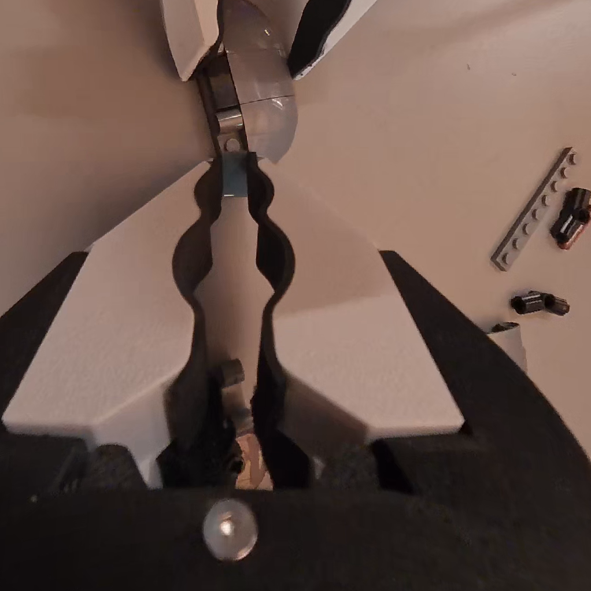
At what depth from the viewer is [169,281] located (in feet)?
0.281

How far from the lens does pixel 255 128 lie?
147 millimetres

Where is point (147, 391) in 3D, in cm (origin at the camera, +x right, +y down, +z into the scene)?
(-2.2, 1.3, 6.9)

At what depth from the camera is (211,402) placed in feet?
0.539

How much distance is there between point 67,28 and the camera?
12.5 cm

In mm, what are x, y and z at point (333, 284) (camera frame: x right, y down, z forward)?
(6, -3, 89)

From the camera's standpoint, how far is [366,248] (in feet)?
0.324

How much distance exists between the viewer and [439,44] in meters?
0.181

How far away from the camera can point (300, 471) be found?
18.4 centimetres

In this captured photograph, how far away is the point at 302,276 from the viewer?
9.1 cm

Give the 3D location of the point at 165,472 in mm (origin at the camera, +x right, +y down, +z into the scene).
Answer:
(-45, 56, 163)

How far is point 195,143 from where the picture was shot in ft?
0.487
